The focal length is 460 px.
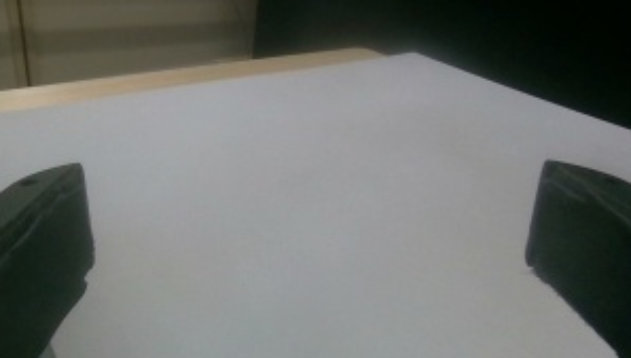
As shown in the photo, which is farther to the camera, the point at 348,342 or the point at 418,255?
the point at 418,255

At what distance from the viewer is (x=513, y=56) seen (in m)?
1.134

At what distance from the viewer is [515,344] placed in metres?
0.261

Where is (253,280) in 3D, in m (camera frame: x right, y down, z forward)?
(-0.036, 0.057, 0.261)

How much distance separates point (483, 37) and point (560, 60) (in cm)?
22.1

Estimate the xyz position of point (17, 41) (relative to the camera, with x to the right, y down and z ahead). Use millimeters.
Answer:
(-874, -404, 1235)

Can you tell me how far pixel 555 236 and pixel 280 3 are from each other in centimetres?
155.1

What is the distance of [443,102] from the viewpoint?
22.14 inches

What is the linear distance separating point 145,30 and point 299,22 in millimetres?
534

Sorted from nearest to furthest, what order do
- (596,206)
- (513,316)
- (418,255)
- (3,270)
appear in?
(3,270)
(596,206)
(513,316)
(418,255)

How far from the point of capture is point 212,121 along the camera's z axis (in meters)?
0.418

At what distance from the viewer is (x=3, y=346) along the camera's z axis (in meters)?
0.060

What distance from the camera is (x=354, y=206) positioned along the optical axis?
34.3cm

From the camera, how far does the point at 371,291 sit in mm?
273

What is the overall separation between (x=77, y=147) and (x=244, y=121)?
15.1 cm

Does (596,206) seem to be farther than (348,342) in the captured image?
No

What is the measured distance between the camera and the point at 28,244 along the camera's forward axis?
66 millimetres

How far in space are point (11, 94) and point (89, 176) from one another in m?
0.220

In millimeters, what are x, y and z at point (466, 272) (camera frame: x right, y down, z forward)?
(93, 58, 304)

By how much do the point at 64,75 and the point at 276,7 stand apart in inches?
28.83

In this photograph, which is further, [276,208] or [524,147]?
[524,147]

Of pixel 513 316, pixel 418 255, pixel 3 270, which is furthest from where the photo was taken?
pixel 418 255

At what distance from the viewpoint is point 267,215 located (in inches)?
12.43
